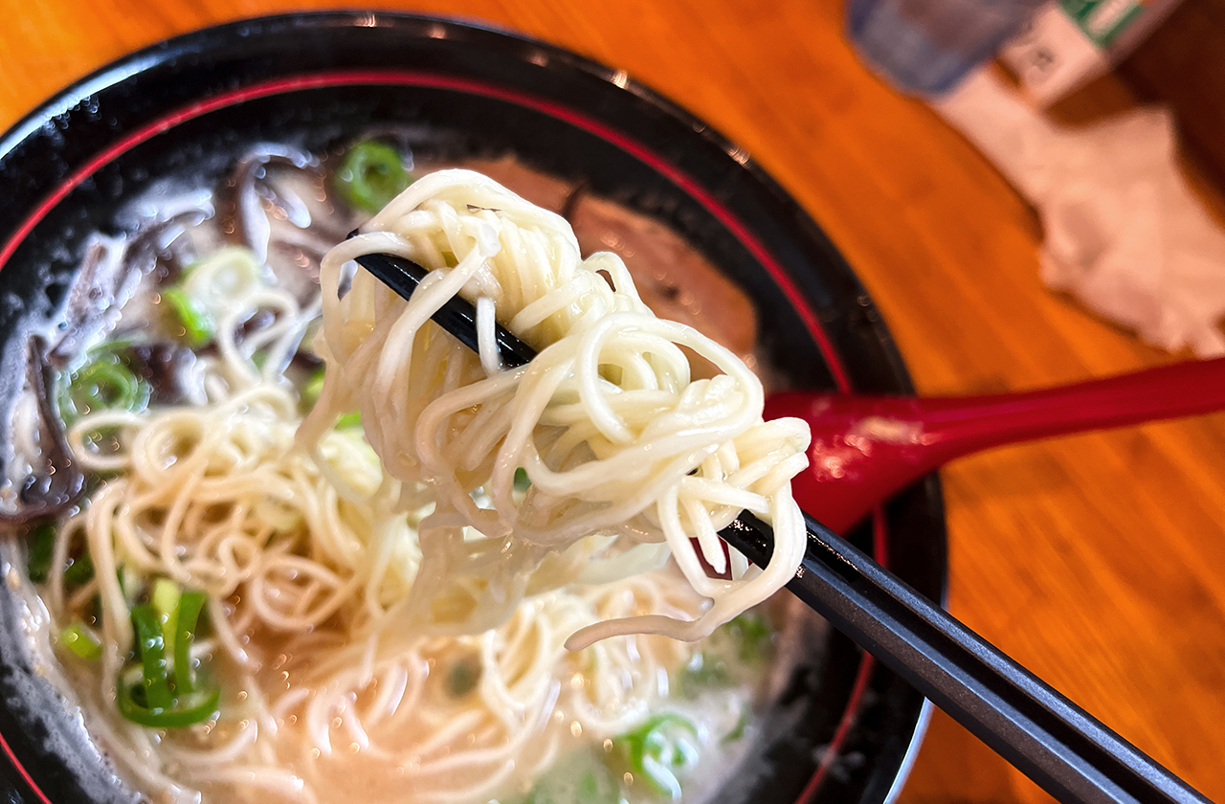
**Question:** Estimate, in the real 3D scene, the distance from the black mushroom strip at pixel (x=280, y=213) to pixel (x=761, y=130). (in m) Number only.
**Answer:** 0.138

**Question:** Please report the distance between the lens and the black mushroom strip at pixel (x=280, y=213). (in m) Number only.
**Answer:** 0.212

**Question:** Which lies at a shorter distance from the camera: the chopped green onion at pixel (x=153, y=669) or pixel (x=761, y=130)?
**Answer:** chopped green onion at pixel (x=153, y=669)

